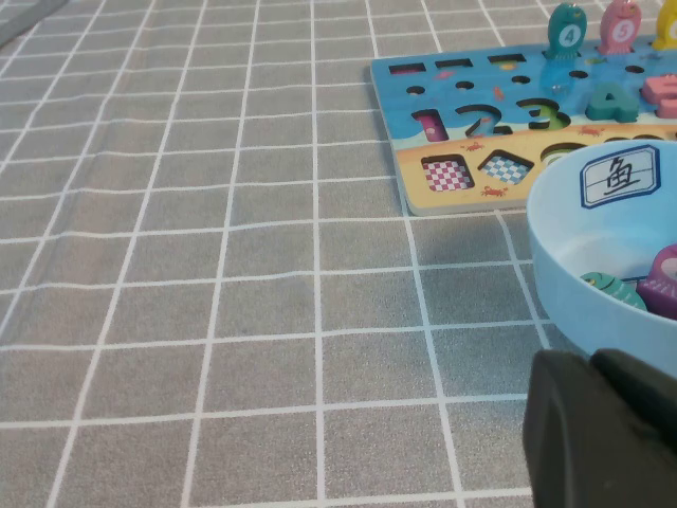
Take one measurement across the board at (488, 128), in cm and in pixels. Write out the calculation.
Real size ≈ 16.5 cm
Edges: (389, 138), (655, 113)
Size in the image = sqrt((655 - 389)^2 + (138 - 113)^2) = 267 px
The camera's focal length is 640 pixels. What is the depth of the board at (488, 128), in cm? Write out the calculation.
Distance from the camera = focal length * real size / size in the image = 640 * 16.5 / 267 = 39.6 cm
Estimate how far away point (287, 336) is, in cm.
29.1
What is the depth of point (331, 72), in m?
0.491
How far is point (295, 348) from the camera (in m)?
0.285
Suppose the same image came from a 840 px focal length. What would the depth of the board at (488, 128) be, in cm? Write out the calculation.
Distance from the camera = focal length * real size / size in the image = 840 * 16.5 / 267 = 51.9 cm
